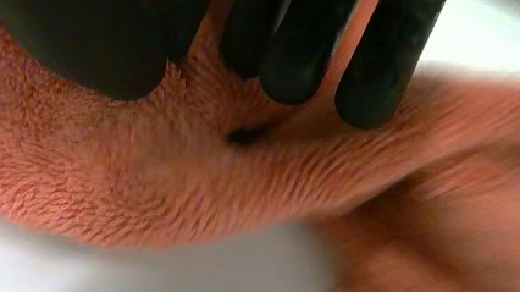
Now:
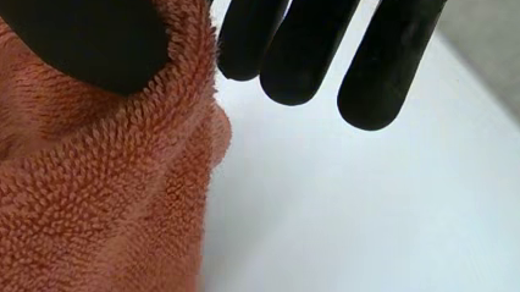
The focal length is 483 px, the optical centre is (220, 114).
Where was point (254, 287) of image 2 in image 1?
out of view
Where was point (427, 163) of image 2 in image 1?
out of view
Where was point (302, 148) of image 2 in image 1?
out of view
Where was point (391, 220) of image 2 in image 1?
out of view
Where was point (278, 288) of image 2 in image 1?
out of view
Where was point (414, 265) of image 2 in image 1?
out of view
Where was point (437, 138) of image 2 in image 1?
out of view
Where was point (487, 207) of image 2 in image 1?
out of view
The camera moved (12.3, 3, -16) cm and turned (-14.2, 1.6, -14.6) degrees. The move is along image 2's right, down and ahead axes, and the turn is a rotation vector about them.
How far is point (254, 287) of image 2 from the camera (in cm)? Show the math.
Match in image 1: out of view, so can't triangulate
Depth by eye ≈ 31.8 cm
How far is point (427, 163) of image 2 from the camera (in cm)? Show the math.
Match in image 1: out of view, so can't triangulate
Depth by eye ≈ 47.6 cm
